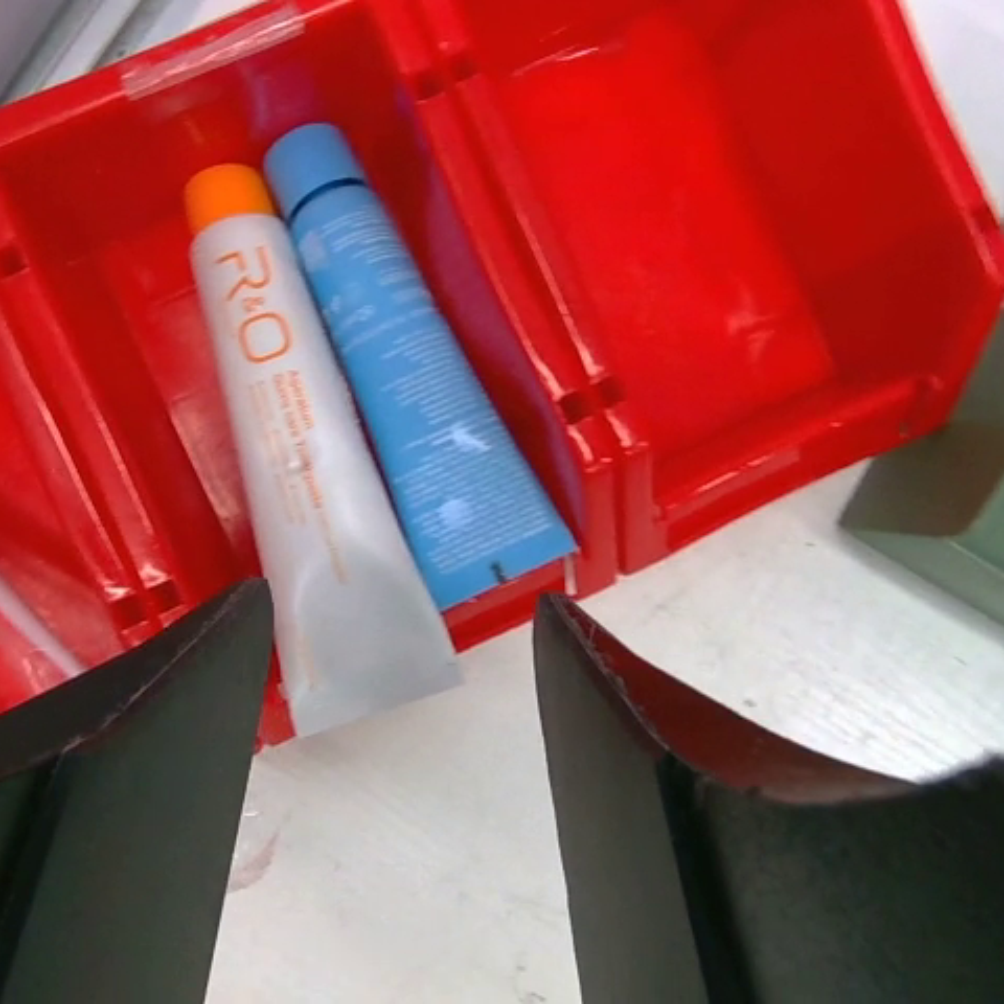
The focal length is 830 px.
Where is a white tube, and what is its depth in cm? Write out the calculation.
Pixel: (295, 440)
Edge pixels: (202, 171), (382, 709)
Span in pixels = √((382 − 202)² + (709 − 171)²) = 567 px
True span ≈ 16.4 cm
Distance = focal length × true span ÷ span in pixels = 830 × 16.4 ÷ 567 = 24.0 cm
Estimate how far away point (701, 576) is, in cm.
29.0
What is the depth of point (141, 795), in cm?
8.7
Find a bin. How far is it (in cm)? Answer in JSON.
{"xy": [745, 252], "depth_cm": 28.4}
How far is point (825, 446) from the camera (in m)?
0.251
